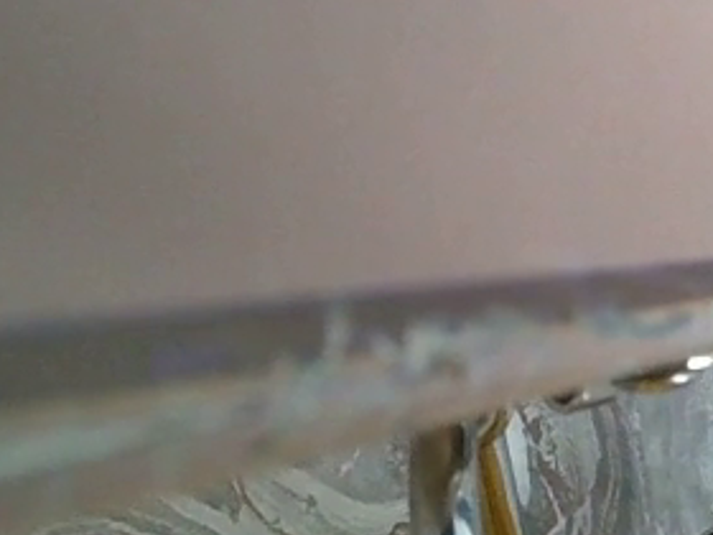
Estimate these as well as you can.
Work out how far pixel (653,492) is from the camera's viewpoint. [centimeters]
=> Its depth is about 23.9 centimeters.
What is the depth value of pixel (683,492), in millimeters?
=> 253 millimeters, roughly.
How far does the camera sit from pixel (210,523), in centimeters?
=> Roughly 13.8 centimeters.
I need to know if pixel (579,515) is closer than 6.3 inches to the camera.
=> no
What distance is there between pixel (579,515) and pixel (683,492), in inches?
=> ~2.2 inches
